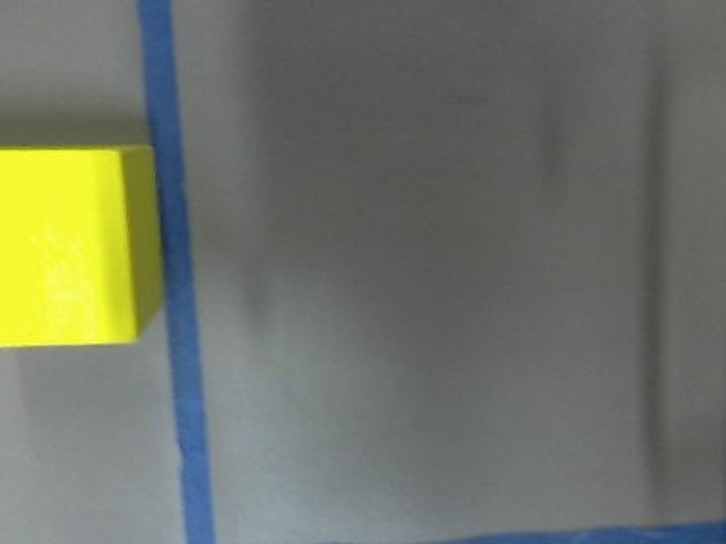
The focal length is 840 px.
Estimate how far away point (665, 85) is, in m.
0.27
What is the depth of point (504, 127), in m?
0.27
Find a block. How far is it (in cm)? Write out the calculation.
Pixel: (44, 232)
Edge pixels: (38, 148), (44, 343)
Span in the image = sqrt((44 - 38)^2 + (343 - 148)^2) = 195 px
Real span ≈ 5.1 cm
Distance from the camera = focal length * real span / span in the image = 840 * 5.1 / 195 = 22.0 cm
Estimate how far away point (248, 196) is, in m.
0.27
